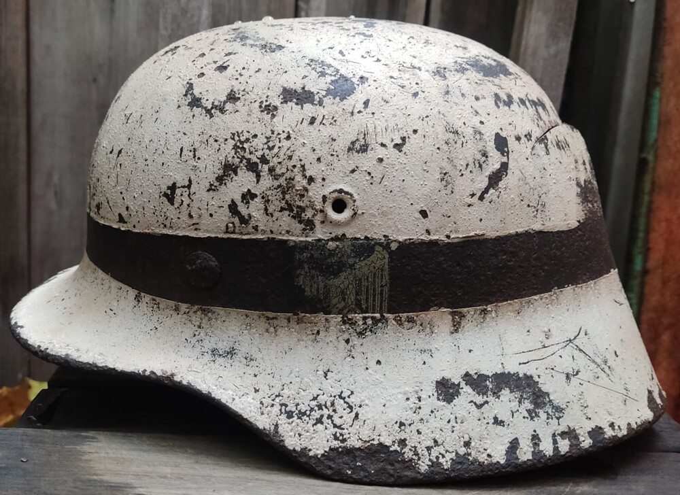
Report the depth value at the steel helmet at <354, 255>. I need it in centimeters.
Approximately 42.4 centimeters
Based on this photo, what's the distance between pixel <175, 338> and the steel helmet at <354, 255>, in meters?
Approximately 0.089 meters
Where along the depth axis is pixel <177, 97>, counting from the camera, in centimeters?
Approximately 44.3 centimeters
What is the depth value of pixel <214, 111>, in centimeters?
Approximately 43.2 centimeters
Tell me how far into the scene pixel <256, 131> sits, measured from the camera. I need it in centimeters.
Approximately 42.5 centimeters
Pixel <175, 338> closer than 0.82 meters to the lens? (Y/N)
Y
